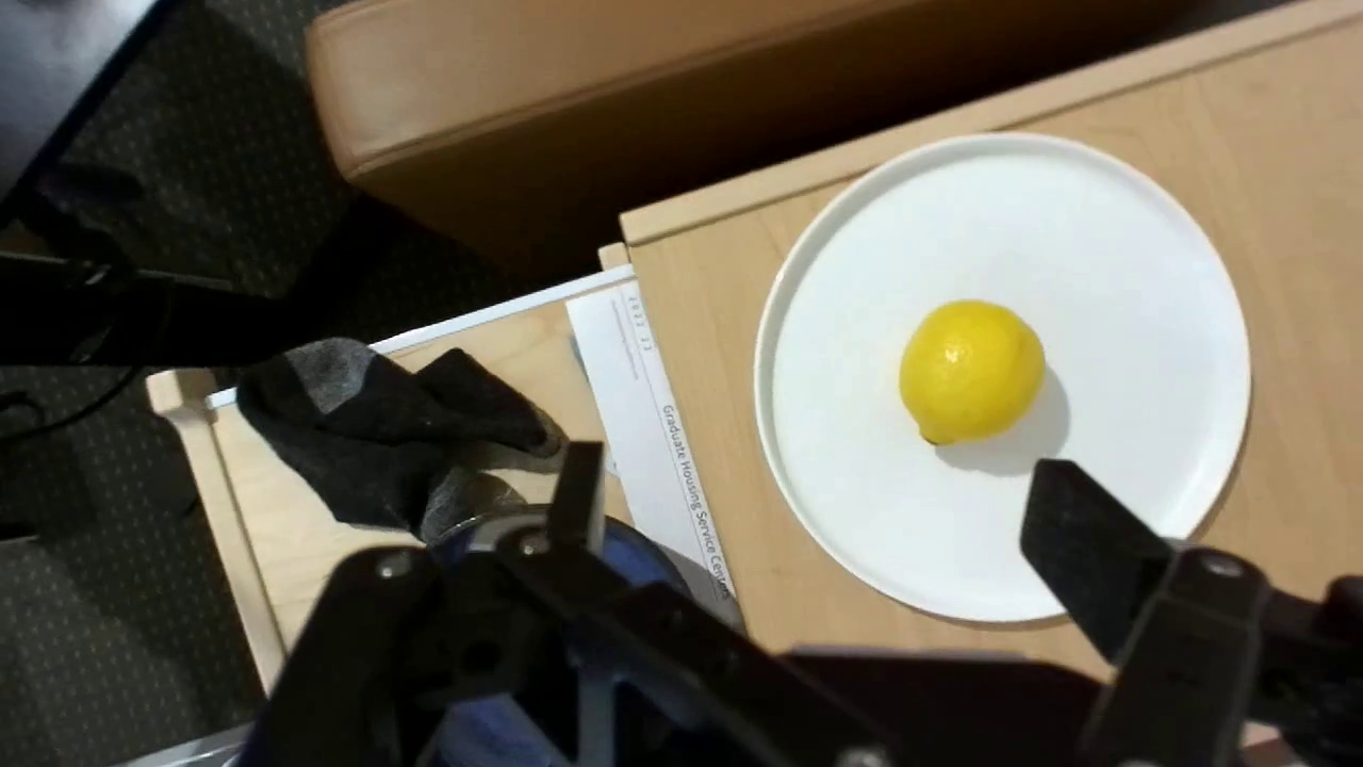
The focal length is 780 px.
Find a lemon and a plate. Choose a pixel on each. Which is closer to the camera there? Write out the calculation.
Lemon: at (971, 370), depth ≈ 37.3 cm
Plate: at (1117, 310), depth ≈ 42.8 cm
Comparison: 37.3 < 42.8
Answer: lemon
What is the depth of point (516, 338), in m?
0.476
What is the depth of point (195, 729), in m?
1.186
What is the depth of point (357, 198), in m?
1.132
